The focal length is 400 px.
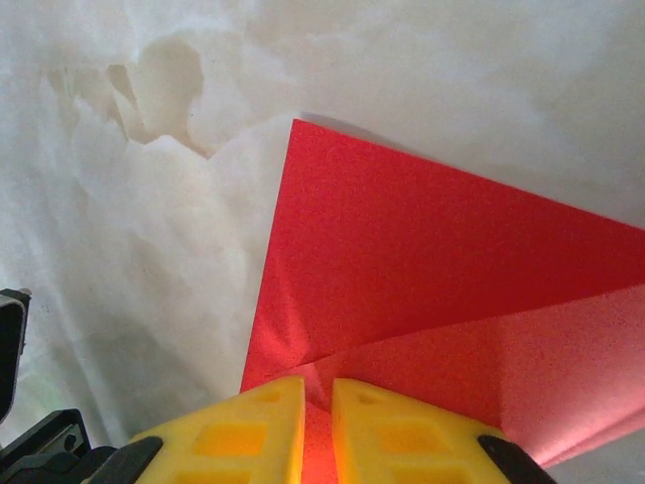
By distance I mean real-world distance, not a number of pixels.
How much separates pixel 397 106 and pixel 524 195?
26 mm

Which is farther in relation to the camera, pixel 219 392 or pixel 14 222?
pixel 14 222

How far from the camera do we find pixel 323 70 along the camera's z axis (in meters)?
0.076

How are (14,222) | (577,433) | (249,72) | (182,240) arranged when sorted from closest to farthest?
(577,433), (249,72), (182,240), (14,222)

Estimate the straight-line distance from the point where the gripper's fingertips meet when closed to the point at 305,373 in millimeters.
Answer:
7

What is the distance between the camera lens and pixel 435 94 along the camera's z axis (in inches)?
2.60

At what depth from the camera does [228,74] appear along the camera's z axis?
0.089 meters

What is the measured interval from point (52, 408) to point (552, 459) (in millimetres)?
229

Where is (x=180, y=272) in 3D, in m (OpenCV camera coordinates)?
(-0.041, 0.008, 0.116)

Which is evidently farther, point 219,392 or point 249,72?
point 219,392

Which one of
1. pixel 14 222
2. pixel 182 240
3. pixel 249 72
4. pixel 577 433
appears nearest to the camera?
pixel 577 433

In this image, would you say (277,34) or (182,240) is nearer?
(277,34)

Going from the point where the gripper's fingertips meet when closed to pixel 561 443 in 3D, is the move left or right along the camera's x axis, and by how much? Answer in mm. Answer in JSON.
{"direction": "right", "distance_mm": 39}

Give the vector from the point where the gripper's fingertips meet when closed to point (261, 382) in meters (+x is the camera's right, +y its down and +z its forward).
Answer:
(-0.017, 0.001, 0.012)

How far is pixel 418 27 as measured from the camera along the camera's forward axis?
0.065 m

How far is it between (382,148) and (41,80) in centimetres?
13.1

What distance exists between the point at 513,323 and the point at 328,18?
64mm

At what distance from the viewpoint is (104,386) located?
0.533 feet

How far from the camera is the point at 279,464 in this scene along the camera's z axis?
57 mm

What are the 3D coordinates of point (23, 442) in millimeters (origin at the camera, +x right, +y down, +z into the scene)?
(-110, 72, 144)

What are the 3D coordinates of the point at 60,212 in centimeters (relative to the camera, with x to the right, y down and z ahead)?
(-9.9, -1.3, 14.9)

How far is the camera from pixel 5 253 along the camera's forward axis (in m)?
0.190

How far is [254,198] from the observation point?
0.306 ft

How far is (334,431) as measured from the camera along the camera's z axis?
8.8 centimetres

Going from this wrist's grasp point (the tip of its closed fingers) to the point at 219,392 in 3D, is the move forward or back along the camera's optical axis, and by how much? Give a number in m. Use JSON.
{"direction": "forward", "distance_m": 0.026}

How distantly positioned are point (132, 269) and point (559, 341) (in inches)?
4.78

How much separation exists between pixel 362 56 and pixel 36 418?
259mm
